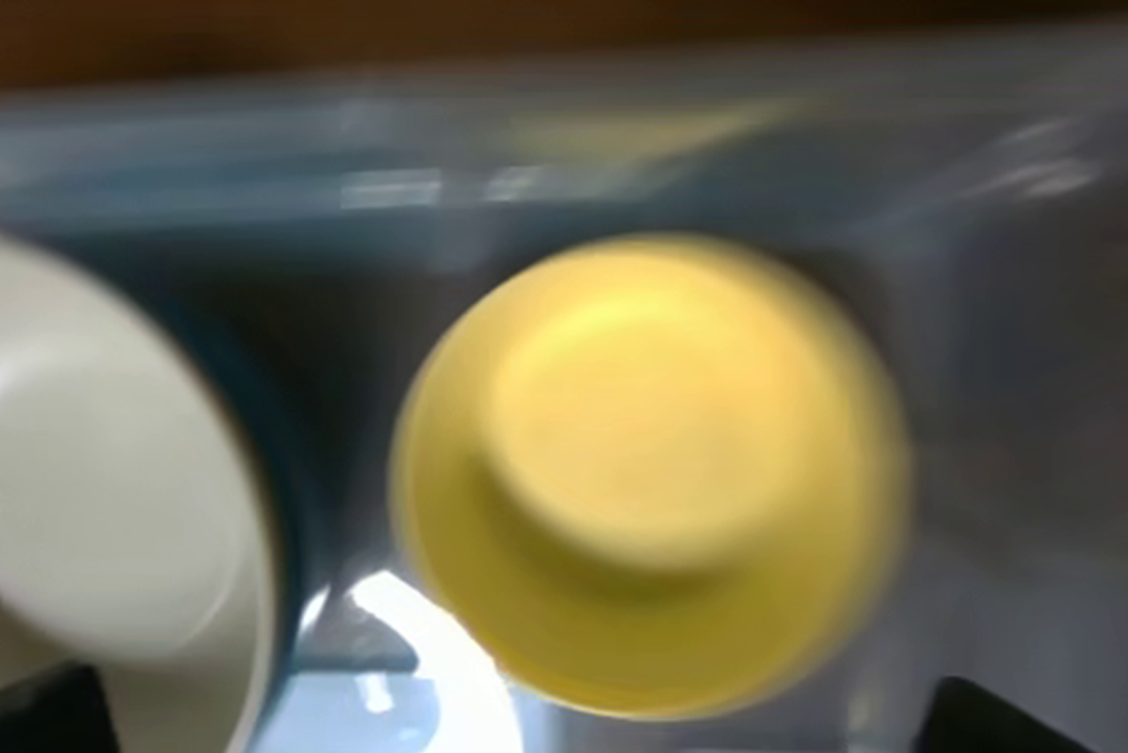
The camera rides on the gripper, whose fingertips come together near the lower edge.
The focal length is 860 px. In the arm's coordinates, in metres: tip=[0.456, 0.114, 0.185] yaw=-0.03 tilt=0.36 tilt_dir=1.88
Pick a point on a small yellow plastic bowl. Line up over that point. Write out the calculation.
Small yellow plastic bowl: at (653, 468)
Spot straight below the gripper: (573, 495)
Error right in the picture ≈ 0.024 m
Error up in the picture ≈ 0.009 m
Picture right, in the arm's axes = (cos(yaw), sin(yaw)) = (cos(-0.03), sin(-0.03)) = (1.000, -0.030)
Picture up, in the arm's axes = (-sin(yaw), cos(yaw)) = (0.030, 1.000)
Move = error right × picture right + error up × picture up = 0.024 × (1.000, -0.030) + 0.009 × (0.030, 1.000) = (0.024, 0.008) m
Target = tip + move = (0.456, 0.114) + (0.024, 0.008) = (0.480, 0.122) m
Length of the move = √(0.024² + 0.008²) = 0.025 m
Lined up before moving (within 0.02 m)? 0.025 ≥ 0.02, so no
